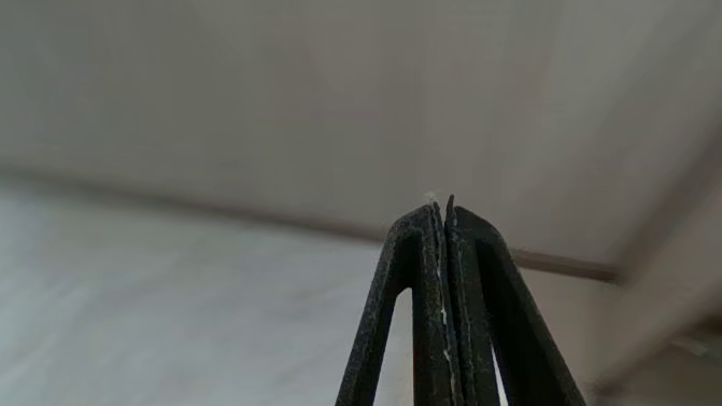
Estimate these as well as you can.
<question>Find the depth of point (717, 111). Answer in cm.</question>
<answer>70.5 centimeters</answer>
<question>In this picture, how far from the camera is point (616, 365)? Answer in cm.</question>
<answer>98.3 centimeters</answer>
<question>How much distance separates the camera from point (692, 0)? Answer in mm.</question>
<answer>589 millimeters</answer>
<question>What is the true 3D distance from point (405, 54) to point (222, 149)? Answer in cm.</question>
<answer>34.2 centimeters</answer>
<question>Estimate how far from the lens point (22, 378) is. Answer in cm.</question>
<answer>107.3 centimeters</answer>
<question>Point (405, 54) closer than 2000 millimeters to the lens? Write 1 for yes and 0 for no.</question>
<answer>1</answer>
